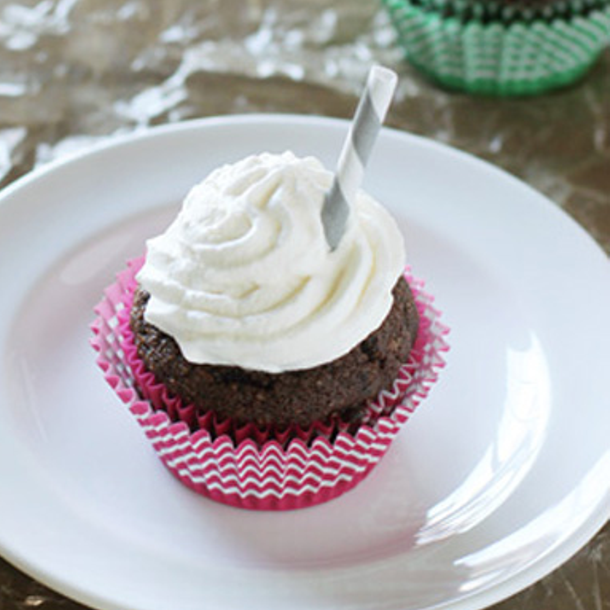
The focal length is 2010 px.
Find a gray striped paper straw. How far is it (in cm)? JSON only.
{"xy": [357, 152], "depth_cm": 40.2}
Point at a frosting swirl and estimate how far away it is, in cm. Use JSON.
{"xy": [269, 268], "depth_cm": 41.6}
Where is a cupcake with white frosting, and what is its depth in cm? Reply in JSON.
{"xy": [269, 338], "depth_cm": 41.5}
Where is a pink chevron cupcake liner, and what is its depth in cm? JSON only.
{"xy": [254, 446], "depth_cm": 43.0}
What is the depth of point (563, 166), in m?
0.564
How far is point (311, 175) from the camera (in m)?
0.430
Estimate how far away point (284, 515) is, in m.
0.447
